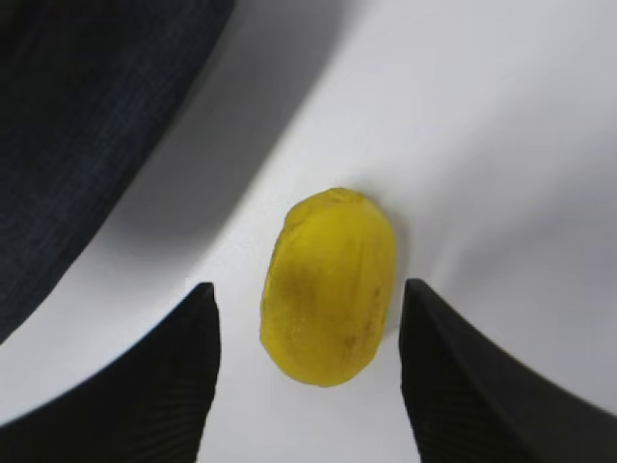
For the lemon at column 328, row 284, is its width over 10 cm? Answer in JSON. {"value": false}
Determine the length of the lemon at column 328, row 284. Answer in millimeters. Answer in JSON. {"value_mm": 68}
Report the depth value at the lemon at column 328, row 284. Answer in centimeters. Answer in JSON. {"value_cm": 15.2}
